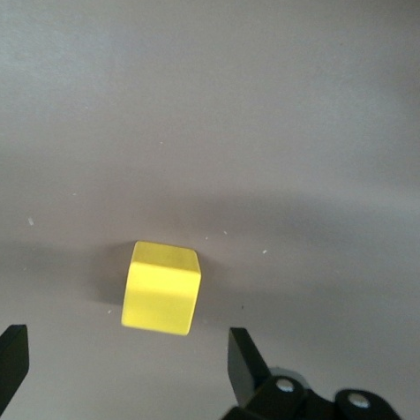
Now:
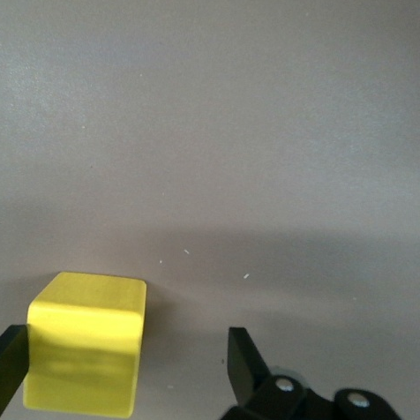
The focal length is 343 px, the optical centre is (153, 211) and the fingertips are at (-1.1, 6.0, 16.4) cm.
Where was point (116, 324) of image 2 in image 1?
[184, 279]
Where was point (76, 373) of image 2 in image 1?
[155, 307]
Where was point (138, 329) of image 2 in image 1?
[198, 283]
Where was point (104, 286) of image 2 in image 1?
[171, 253]
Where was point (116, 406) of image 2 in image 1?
[179, 328]
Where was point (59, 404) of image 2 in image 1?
[143, 324]
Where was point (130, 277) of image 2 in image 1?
[185, 247]
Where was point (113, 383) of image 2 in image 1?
[178, 314]
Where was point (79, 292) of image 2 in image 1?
[157, 256]
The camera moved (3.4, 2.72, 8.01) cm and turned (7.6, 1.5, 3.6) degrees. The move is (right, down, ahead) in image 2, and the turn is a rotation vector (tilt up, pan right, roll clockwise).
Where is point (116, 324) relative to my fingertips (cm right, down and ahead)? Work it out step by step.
Match in image 1: (184, 279)
Lens distortion: small
With the camera's turn undone = (184, 279) rotated by (-7.6, -1.5, -3.6) degrees = (182, 326)
Shift in x = 182 − 116 = 66 px
Pixels from centre = 182 − 153 = 29 px
Depth = (focal length × move right − pixels from centre × move ahead) ÷ shift = (343 × 3.4 − 29 × 8.01) ÷ 66 = (1166.2 − 232.29) ÷ 66 = 933.91 ÷ 66 = 14.2 cm
Right of the camera = (x − centre x) × depth ÷ focal length = (116 − 153) × 14.2 ÷ 343 = -1.5 cm
Down from the camera = (y − centre y) × depth ÷ focal length = (324 − 211) × 14.2 ÷ 343 = 4.7 cm
Offset = (right, down, depth) − fingertips = (-1.5, 4.7, 14.2) − (-1.1, 6.0, 16.4) = (-0.4, -1.3, -2.2) cm
Between the fingers? maybe
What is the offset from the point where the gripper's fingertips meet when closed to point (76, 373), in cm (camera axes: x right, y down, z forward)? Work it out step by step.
Match in image 1: (155, 307)
Lens distortion: small
With the camera's turn undone = (155, 307) rotated by (-7.6, -1.5, -3.6) degrees = (154, 358)
Shift in x = 154 − 76 = 78 px
Pixels from centre = 154 − 153 = 1 px
Depth = (focal length × move right − pixels from centre × move ahead) ÷ shift = (343 × 3.4 − 1 × 8.01) ÷ 78 = (1166.2 − 8.01) ÷ 78 = 1158.19 ÷ 78 = 14.8 cm
Right of the camera = (x − centre x) × depth ÷ focal length = (76 − 153) × 14.8 ÷ 343 = -3.3 cm
Down from the camera = (y − centre y) × depth ÷ focal length = (373 − 211) × 14.8 ÷ 343 = 7.0 cm
Offset = (right, down, depth) − fingertips = (-3.3, 7.0, 14.8) − (-1.1, 6.0, 16.4) = (-2.2, 1.0, -1.6) cm
Between the fingers? maybe
